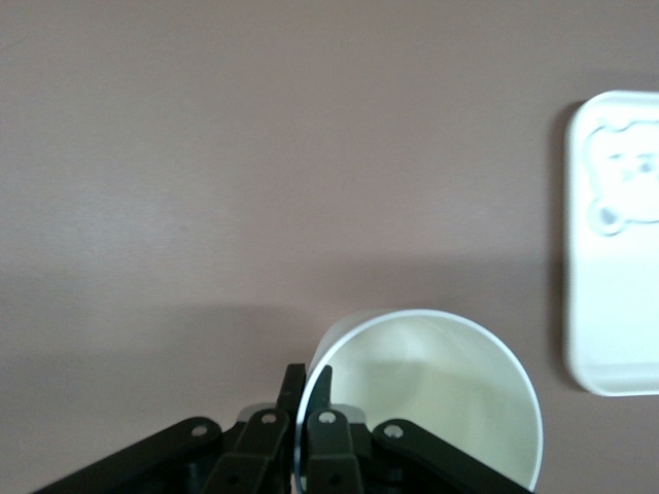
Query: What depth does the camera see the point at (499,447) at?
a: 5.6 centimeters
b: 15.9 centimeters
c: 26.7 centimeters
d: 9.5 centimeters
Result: b
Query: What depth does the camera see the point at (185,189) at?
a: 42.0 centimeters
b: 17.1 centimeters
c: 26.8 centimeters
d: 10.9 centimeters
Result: c
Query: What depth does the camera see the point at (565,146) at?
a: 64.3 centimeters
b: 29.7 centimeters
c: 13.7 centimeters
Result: b
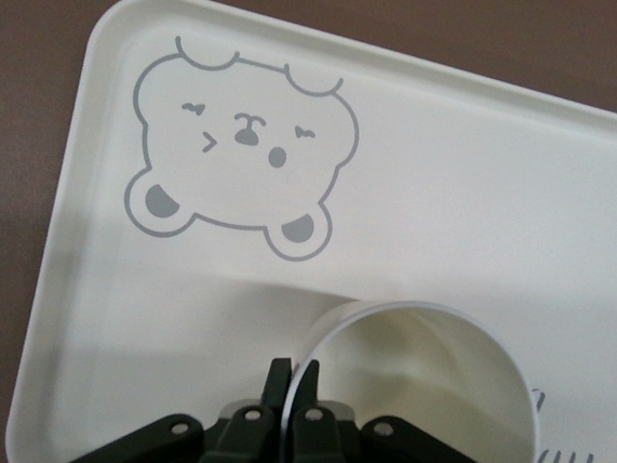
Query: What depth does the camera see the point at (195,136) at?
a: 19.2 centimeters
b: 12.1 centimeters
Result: a
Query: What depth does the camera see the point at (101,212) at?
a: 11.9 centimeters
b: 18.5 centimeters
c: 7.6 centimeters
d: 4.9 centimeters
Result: b
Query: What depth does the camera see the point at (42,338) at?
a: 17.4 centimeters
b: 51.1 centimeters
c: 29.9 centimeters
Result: a
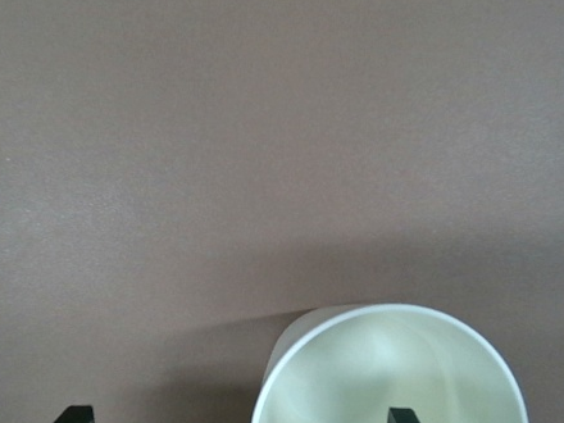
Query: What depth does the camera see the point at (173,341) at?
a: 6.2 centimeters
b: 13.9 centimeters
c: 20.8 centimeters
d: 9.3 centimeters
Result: c
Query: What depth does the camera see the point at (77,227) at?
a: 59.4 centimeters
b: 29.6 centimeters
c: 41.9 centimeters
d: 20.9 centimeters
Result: d
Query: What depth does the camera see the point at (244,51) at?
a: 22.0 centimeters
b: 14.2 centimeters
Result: a
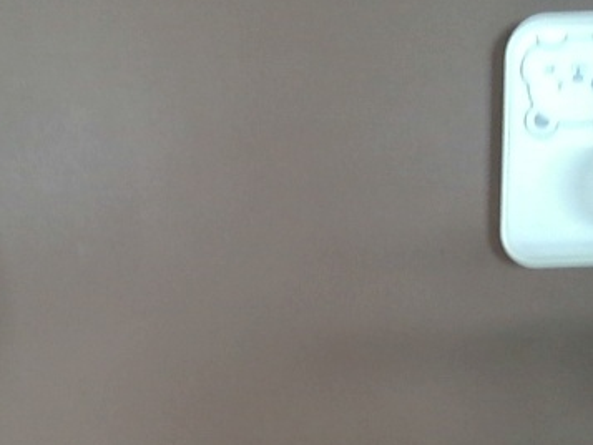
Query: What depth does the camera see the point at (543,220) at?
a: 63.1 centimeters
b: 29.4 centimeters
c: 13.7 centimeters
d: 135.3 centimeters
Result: a
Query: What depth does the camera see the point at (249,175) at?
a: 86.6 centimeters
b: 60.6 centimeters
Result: b
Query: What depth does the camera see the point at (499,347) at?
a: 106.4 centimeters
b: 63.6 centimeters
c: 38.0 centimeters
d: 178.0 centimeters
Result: b
